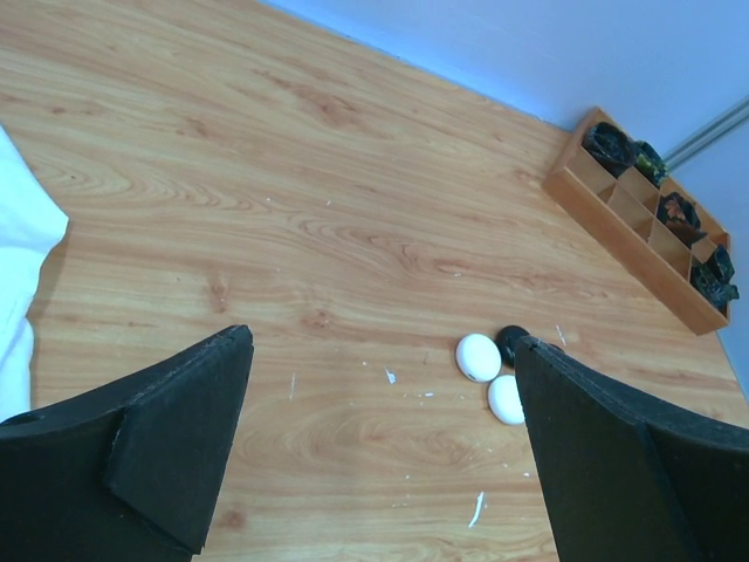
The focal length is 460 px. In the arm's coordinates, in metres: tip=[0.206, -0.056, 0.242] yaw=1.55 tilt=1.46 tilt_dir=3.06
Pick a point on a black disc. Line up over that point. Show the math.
Black disc: at (506, 340)
Where the gripper would land: (234, 464)
Error right in the image ≈ 0.253 m
Error up in the image ≈ 0.149 m
Image right, in the arm's axes = (cos(yaw), sin(yaw)) = (cos(1.55), sin(1.55)) = (0.021, 1.000)
Image up, in the arm's axes = (-sin(yaw), cos(yaw)) = (-1.000, 0.021)
Move = error right × image right + error up × image up = 0.253 × (0.021, 1.000) + 0.149 × (-1.000, 0.021) = (-0.144, 0.256) m
Target = tip + move = (0.206, -0.056) + (-0.144, 0.256) = (0.062, 0.200) m
Length of the move = √((-0.144)² + 0.256²) = 0.294 m
Lined up already (within 0.02 m)? 0.294 ≥ 0.02, so no
